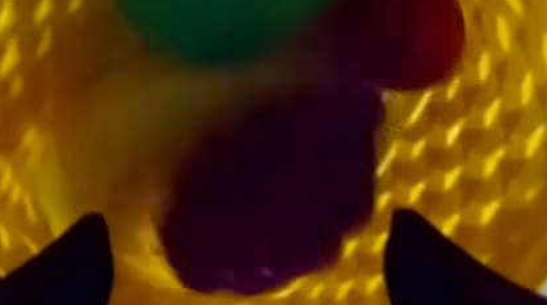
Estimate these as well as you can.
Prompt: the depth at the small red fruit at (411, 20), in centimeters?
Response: 16.3

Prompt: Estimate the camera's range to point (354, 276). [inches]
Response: 8.7

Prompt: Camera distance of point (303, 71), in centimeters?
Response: 18.2

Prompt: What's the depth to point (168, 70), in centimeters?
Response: 17.7

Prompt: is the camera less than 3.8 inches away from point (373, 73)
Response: no

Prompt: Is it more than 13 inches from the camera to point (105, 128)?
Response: no

